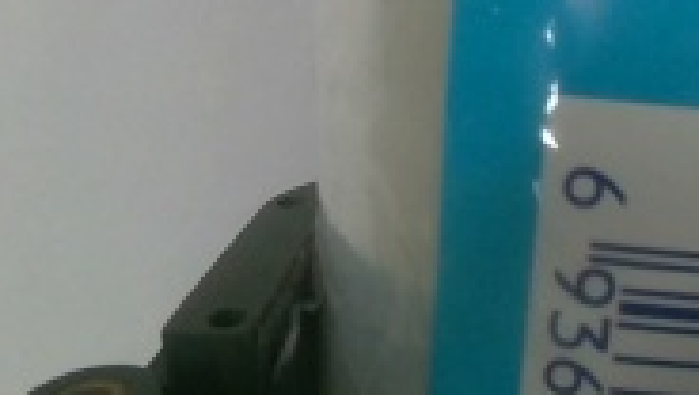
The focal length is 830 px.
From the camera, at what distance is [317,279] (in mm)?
84

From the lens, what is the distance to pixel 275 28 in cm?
18.3

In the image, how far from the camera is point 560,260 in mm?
61

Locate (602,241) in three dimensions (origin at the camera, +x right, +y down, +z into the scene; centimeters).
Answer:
(1.9, 0.3, 6.0)

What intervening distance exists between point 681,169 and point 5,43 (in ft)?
0.513

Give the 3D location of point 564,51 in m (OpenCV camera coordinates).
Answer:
(0.016, -0.011, 0.059)

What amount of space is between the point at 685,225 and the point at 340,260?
0.106ft

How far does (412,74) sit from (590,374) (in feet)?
0.090

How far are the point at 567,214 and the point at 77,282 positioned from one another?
134 millimetres

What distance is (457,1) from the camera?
6.3cm

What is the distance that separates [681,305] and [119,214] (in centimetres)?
13.7

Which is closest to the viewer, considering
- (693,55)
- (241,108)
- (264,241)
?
(693,55)

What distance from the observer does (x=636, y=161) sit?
0.058 meters

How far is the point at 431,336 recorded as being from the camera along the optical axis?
0.067 metres

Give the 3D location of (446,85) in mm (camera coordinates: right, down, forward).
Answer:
(8, -9, 64)

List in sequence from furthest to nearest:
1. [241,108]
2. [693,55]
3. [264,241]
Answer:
[241,108] > [264,241] > [693,55]

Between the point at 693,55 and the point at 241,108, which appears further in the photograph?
the point at 241,108

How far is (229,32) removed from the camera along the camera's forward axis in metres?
0.182

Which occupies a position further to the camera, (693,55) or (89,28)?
(89,28)

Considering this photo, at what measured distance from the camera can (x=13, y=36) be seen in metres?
0.182

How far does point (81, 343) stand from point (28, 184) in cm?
3.3

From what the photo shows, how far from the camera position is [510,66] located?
0.061 m

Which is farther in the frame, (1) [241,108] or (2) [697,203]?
(1) [241,108]
